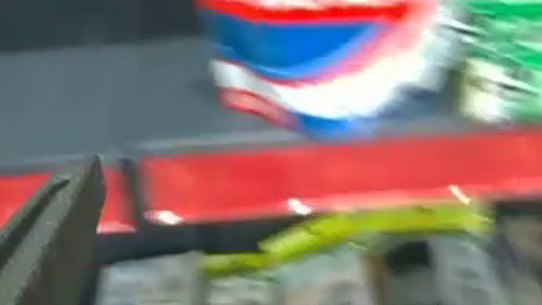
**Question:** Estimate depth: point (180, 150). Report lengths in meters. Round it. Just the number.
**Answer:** 0.39

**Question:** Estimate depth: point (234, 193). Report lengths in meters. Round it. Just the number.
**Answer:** 0.40

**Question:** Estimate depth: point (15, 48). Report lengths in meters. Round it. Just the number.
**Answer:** 0.48

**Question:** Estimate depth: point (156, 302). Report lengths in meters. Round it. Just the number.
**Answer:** 0.79

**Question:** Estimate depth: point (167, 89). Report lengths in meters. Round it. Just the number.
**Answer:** 0.44

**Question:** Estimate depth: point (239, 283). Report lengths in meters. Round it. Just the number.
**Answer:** 0.82

